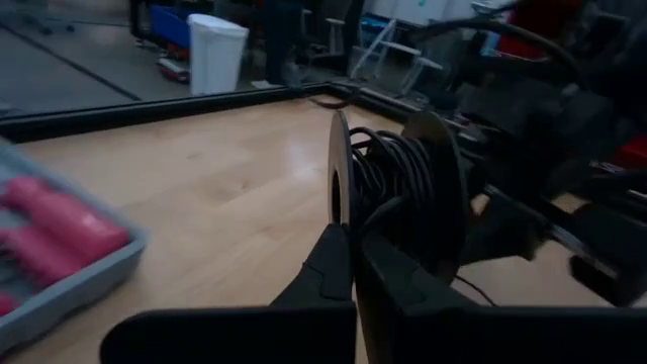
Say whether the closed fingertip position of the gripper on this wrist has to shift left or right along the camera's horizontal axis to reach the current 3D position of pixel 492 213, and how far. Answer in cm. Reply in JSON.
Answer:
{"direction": "right", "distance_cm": 9.7}

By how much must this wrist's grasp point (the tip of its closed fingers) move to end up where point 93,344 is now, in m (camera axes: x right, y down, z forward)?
(-0.123, 0.059, 0.049)

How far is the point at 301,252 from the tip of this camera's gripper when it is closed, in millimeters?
149

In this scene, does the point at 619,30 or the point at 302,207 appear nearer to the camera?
the point at 619,30

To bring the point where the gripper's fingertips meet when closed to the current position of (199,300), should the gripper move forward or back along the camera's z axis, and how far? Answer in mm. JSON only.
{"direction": "forward", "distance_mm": 84}

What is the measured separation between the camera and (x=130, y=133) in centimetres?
34.3

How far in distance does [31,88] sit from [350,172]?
2.923 meters

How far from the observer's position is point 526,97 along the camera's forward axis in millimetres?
190

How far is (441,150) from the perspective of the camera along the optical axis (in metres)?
0.124

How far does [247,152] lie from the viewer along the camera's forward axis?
1.222ft

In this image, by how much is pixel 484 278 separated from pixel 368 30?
5.136 m

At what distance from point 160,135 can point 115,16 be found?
16.348 ft

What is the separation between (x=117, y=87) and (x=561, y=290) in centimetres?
303.9

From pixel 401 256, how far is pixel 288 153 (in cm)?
32.6

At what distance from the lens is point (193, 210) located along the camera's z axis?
0.262m

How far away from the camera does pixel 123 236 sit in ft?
0.615

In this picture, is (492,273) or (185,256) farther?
(492,273)

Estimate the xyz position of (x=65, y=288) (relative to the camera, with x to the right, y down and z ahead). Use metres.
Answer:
(-0.123, 0.049, 0.152)

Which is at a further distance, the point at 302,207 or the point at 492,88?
the point at 302,207

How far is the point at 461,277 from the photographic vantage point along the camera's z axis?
0.889 ft

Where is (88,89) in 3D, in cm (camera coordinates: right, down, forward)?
(-175.1, -70.4, 239.1)

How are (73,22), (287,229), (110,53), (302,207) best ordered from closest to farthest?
(287,229), (302,207), (110,53), (73,22)

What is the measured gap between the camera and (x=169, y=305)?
0.186 meters

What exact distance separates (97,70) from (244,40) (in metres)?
1.313

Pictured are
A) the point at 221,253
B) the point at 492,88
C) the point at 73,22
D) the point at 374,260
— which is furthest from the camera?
the point at 73,22

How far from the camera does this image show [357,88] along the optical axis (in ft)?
2.297

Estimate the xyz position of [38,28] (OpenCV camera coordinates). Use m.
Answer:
(-2.950, -1.605, 3.337)
